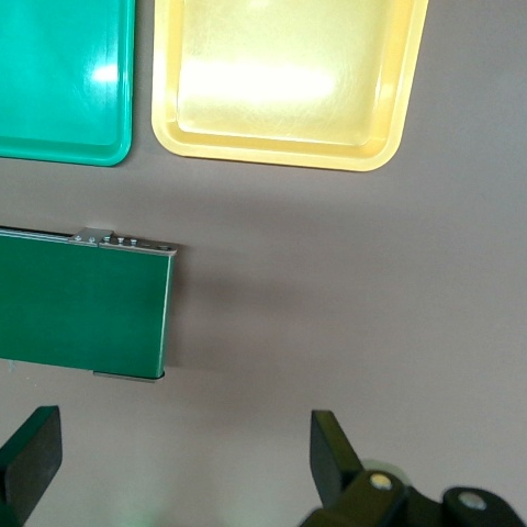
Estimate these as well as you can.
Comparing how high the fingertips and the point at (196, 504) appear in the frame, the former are higher.
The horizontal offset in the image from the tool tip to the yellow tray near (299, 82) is 10.1 cm to the right.
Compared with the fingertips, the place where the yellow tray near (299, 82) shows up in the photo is higher.
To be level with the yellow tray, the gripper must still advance 31.9 cm.
